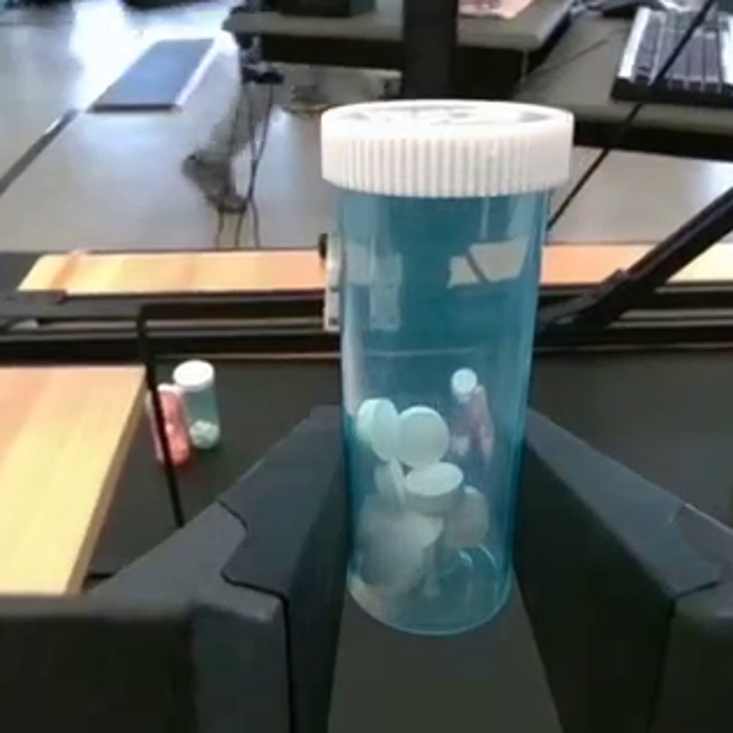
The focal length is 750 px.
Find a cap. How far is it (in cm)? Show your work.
Position in the image: (405, 146)
Edge pixels: (322, 149), (569, 149)
Size in pixels = 569 − 322 = 247 px
Actual size ≈ 2.5 cm
Distance from the camera = focal length × actual size / size in pixels = 750 × 2.5 / 247 = 7.6 cm
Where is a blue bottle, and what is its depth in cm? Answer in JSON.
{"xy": [447, 167], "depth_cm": 7.2}
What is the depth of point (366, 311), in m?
0.083
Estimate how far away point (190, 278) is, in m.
0.728
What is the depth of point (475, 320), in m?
0.081
